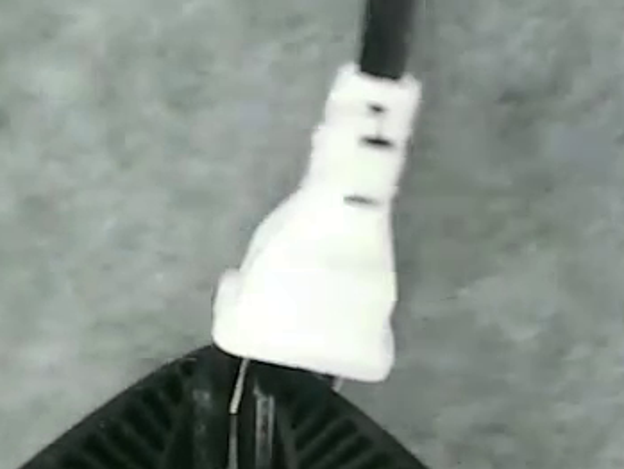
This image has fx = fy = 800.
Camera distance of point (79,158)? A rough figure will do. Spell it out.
Nine centimetres.

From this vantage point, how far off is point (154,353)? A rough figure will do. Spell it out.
Ten centimetres.

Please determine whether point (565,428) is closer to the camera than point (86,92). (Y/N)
N.

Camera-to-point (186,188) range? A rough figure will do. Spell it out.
Nine centimetres.

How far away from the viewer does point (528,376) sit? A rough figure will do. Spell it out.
Eleven centimetres.

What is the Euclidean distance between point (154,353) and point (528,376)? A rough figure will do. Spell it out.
Five centimetres.

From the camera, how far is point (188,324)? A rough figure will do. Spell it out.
Ten centimetres.

